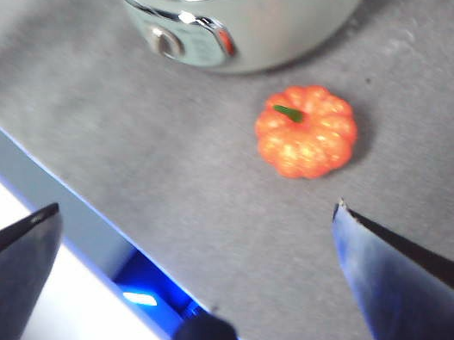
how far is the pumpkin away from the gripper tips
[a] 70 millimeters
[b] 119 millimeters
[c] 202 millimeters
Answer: [c]
